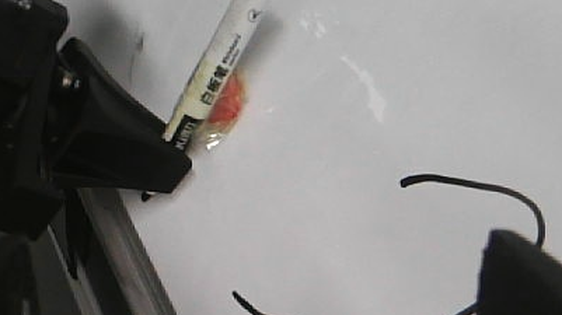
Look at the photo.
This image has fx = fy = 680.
Seen from the wrist camera, the marker @ (224, 48) is offset from the fingertips by 17 millimeters to the left.
The marker @ (224, 48) is at a depth of 312 millimeters.
